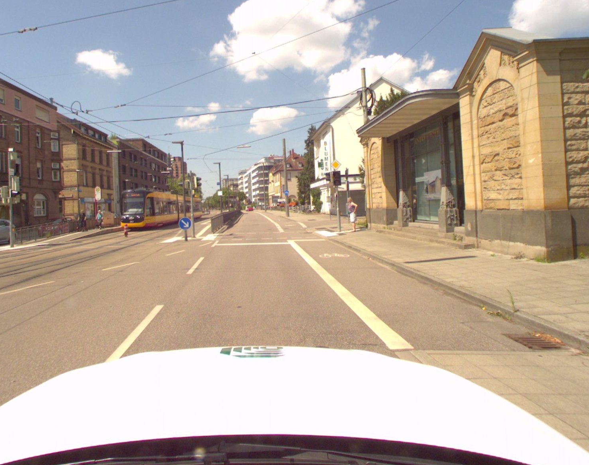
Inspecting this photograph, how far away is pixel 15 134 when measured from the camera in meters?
35.2

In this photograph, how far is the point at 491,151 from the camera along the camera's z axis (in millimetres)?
10225

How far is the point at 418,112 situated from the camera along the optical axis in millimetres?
12535

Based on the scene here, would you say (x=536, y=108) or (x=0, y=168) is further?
(x=0, y=168)

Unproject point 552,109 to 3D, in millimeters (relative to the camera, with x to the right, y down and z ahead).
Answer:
(5195, -2544, 8478)

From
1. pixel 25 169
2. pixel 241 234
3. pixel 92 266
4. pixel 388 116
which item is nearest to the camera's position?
pixel 92 266

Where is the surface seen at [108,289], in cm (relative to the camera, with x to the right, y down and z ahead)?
(-374, 112, 735)

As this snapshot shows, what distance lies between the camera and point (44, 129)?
3956 cm

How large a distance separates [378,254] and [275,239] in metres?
7.16

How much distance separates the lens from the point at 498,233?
1018cm

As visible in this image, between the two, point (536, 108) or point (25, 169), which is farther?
point (25, 169)

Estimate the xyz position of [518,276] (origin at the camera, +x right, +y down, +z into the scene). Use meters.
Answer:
(3.99, 0.76, 7.74)

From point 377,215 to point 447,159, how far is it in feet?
21.3

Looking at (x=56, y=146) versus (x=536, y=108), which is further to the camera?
(x=56, y=146)

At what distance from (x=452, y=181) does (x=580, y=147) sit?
483 centimetres

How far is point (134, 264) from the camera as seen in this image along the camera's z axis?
10799 mm

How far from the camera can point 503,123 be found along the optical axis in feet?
31.8

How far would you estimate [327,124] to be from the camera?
4163 cm

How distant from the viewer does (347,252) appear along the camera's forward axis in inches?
509

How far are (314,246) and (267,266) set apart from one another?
4910 mm

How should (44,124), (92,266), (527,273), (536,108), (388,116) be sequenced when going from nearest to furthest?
(527,273) < (536,108) < (92,266) < (388,116) < (44,124)

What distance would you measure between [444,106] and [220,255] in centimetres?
819

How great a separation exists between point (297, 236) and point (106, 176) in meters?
50.4
